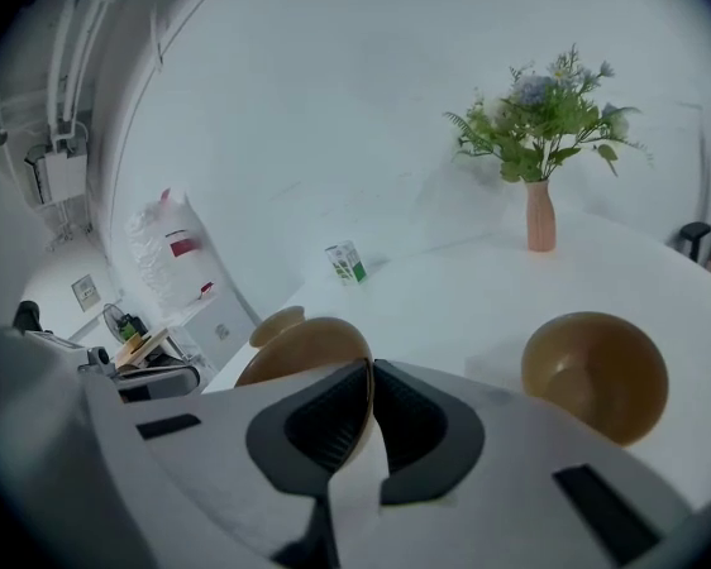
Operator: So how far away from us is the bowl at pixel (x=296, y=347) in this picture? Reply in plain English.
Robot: The camera is separated from the bowl at pixel (x=296, y=347) by 14.4 cm.
